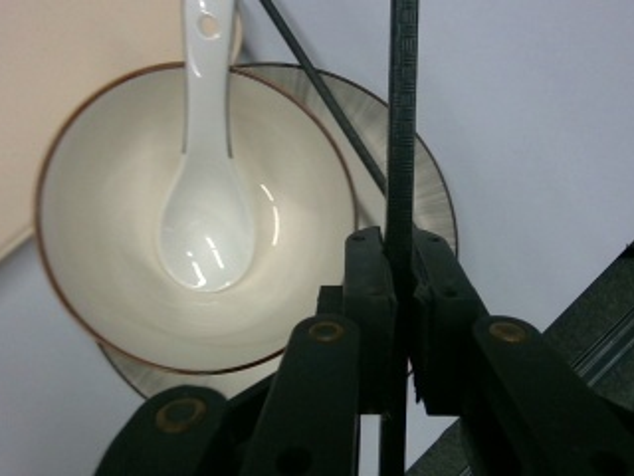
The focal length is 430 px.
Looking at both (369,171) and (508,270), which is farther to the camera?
(508,270)

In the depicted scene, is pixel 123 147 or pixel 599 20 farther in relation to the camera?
pixel 599 20

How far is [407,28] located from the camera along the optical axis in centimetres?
7.9

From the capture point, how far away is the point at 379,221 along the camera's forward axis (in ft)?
0.77

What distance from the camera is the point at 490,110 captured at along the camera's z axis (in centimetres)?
25.1

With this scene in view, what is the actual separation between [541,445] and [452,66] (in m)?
0.24

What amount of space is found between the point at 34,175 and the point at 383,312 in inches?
8.30

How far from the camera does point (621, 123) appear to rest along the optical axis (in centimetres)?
26.3

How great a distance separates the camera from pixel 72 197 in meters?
0.17

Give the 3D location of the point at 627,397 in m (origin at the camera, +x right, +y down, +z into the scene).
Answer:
(0.785, 0.405, 1.017)

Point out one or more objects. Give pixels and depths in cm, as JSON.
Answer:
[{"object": "bowl", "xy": [117, 288], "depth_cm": 18.5}]

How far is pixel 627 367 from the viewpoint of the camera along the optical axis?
1014mm

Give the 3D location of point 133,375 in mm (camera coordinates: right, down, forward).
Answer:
(-83, 63, 205)

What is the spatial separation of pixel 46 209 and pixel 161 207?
50mm

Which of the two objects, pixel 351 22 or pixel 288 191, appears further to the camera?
pixel 351 22

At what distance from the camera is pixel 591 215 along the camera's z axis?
26.4 centimetres

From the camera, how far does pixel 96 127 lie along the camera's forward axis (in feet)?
0.55

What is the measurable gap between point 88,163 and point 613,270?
1.16 meters
